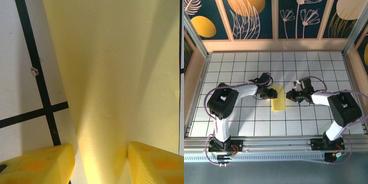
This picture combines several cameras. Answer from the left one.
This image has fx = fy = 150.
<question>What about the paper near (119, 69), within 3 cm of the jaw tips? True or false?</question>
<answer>false</answer>
